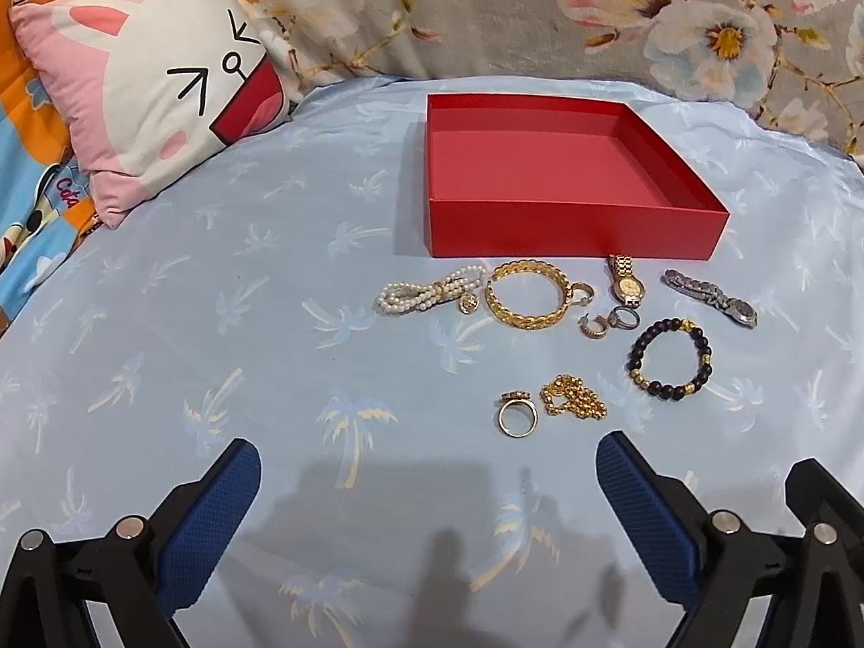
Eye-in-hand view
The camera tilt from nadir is 42°.
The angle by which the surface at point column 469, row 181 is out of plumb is 89°.
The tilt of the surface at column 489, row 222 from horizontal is 90°.
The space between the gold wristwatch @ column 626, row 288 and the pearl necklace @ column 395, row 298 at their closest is 0.093 meters.
